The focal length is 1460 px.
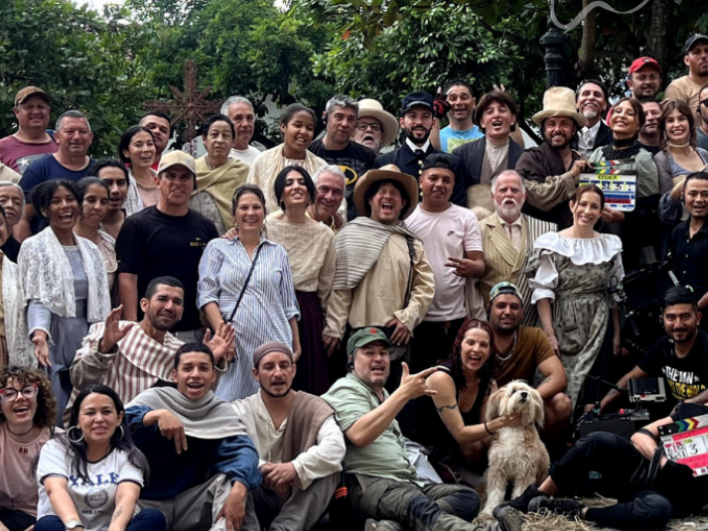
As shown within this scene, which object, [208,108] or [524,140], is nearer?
[524,140]

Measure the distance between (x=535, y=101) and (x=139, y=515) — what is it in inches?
497

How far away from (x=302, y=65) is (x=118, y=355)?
1187 inches

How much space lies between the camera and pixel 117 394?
7286 millimetres

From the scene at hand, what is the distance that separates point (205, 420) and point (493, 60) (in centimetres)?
830

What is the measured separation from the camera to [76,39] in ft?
71.8

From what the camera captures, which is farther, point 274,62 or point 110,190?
point 274,62

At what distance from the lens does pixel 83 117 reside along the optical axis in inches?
333

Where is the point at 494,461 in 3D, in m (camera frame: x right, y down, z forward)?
(0.73, 1.02, 7.65)

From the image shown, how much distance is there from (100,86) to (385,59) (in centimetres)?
856

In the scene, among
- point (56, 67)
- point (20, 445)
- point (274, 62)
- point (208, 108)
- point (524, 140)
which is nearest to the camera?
point (20, 445)

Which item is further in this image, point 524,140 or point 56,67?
point 56,67

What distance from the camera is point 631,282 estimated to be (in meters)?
8.68

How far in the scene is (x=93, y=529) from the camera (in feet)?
21.5

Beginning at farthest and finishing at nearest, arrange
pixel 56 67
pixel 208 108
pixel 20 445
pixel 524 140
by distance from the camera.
1. pixel 56 67
2. pixel 208 108
3. pixel 524 140
4. pixel 20 445

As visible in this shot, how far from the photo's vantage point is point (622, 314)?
8651 millimetres

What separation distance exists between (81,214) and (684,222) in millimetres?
3445

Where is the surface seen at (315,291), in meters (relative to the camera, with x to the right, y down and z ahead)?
(-0.22, 0.15, 8.24)

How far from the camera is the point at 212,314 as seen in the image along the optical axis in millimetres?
7661

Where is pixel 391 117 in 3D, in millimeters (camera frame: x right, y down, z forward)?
(251, -985, 9743)

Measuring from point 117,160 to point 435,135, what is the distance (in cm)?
212

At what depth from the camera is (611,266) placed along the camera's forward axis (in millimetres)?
8478

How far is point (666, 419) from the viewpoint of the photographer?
7853mm
